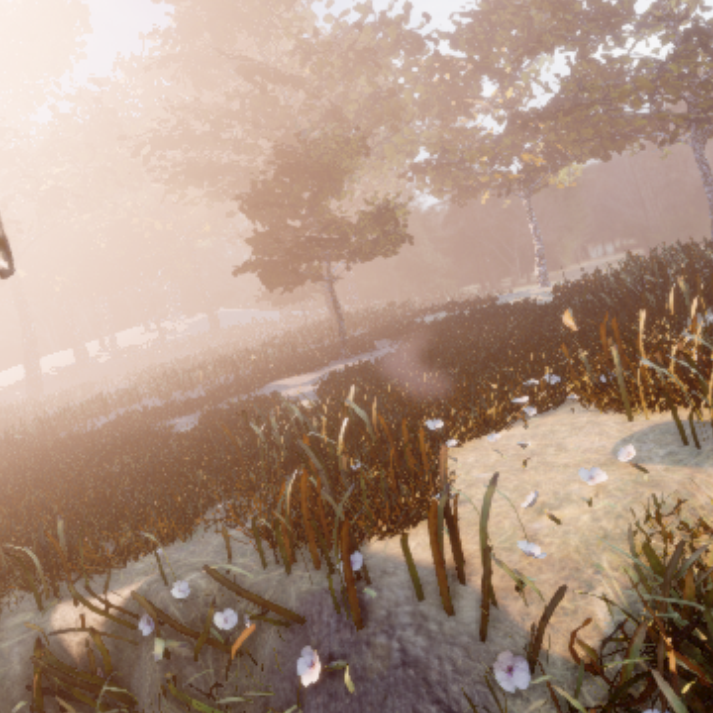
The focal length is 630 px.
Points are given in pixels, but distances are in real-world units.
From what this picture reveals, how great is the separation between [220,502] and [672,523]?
225 inches

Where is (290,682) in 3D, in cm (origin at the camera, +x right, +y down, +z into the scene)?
(-64, 282, 600)

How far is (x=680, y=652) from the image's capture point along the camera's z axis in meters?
4.96

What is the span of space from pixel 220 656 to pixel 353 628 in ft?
6.32

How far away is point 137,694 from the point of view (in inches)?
258

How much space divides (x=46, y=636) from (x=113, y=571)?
4.76 feet

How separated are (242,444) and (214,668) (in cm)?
663

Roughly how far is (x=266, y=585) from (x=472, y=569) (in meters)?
2.20

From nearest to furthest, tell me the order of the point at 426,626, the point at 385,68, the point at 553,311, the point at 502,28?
1. the point at 426,626
2. the point at 553,311
3. the point at 385,68
4. the point at 502,28

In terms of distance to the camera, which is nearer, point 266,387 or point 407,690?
point 407,690

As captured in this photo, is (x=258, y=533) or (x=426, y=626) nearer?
(x=426, y=626)

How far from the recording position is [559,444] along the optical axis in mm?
8851

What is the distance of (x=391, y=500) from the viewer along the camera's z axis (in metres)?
7.83

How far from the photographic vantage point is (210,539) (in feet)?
28.3

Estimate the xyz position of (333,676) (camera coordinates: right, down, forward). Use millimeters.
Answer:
(-232, 2535, 5533)

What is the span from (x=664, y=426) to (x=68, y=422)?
955 inches

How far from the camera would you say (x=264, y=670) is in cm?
630

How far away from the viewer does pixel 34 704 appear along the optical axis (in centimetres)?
677

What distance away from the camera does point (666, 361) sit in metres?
10.9

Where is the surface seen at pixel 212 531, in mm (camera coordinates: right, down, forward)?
(-2028, 2350, 8936)

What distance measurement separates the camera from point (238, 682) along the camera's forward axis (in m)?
6.67

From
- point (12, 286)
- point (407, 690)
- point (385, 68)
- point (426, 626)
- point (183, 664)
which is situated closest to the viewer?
point (407, 690)
